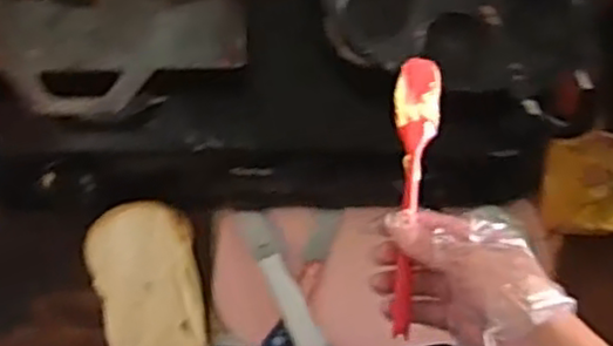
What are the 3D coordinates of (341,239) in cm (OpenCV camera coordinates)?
(3.7, 7.0, 84.7)

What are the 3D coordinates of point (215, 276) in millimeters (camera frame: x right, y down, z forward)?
(-94, 106, 841)

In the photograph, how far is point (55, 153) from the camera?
78.4cm

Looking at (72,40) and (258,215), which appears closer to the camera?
(72,40)

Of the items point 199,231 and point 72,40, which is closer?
point 72,40

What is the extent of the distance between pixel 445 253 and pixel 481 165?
1.067 feet

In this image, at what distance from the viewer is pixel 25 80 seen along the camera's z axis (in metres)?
0.736

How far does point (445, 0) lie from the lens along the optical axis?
0.732m

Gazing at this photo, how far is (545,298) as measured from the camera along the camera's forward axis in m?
0.500

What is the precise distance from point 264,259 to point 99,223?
0.165 m

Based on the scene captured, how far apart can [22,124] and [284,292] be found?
30.0 centimetres

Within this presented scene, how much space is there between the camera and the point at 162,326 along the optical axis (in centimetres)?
77.2

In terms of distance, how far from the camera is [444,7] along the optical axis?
2.396 ft

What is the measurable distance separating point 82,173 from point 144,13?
16.8cm

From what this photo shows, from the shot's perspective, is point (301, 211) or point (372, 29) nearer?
point (372, 29)

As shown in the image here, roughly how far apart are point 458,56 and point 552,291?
0.283 m

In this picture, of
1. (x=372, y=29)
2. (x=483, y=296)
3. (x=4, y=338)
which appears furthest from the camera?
(x=4, y=338)

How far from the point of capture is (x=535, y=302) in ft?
1.619

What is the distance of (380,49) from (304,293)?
0.258 metres

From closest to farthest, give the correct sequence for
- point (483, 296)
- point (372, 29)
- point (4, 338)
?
point (483, 296)
point (372, 29)
point (4, 338)

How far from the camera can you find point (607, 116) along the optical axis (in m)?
0.871

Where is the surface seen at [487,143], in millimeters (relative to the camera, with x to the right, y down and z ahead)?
(187, -30, 828)

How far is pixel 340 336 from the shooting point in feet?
2.633
